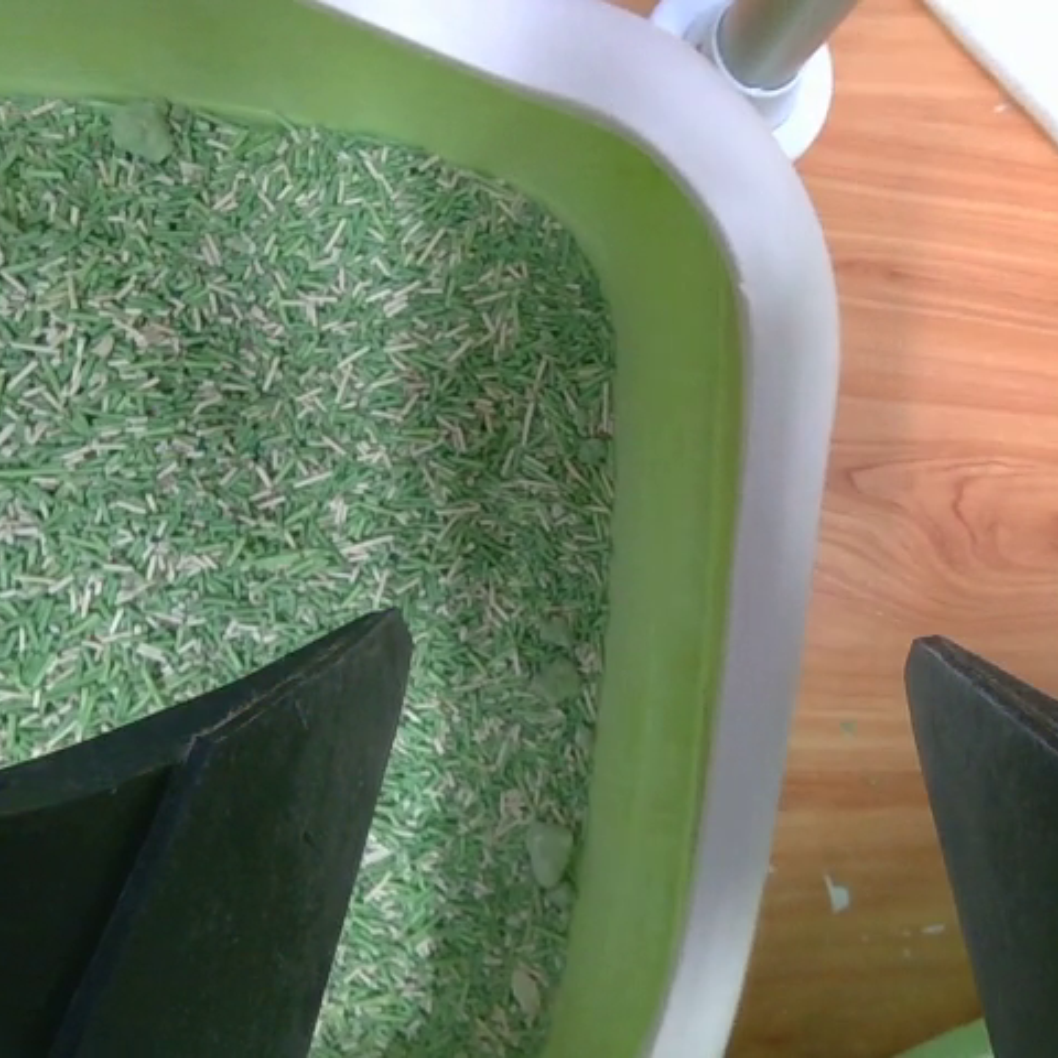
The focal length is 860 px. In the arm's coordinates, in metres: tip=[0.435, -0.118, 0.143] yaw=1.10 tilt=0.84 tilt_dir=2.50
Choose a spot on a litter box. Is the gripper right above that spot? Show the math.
Litter box: at (560, 98)
Where the gripper would land: (590, 576)
Error right in the image ≈ -0.019 m
Error up in the image ≈ 0.078 m
Image right, in the arm's axes = (cos(yaw), sin(yaw)) = (cos(1.10), sin(1.10)) = (0.454, 0.891)
Image up, in the arm's axes = (-sin(yaw), cos(yaw)) = (-0.891, 0.454)
Move = error right · image right + error up · image up = -0.019 · (0.454, 0.891) + 0.078 · (-0.891, 0.454) = (-0.078, 0.018) m
Goal = tip + move = (0.435, -0.118) + (-0.078, 0.018) = (0.357, -0.100) m
Distance to move = √((-0.078)² + 0.018²) = 0.080 m
Lined up (within 0.02 m)? 0.080 ≥ 0.02, so no
